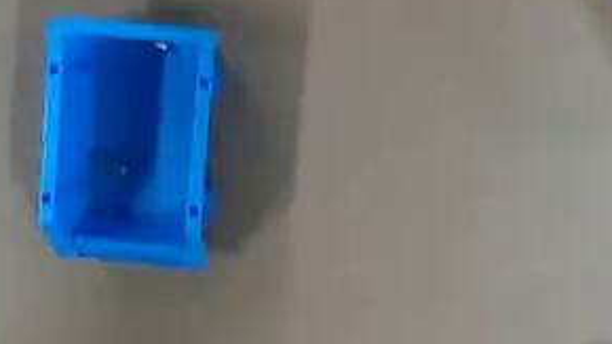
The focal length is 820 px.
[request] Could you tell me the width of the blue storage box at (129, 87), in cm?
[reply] 11.2 cm.
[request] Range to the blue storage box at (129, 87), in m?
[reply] 0.627 m.
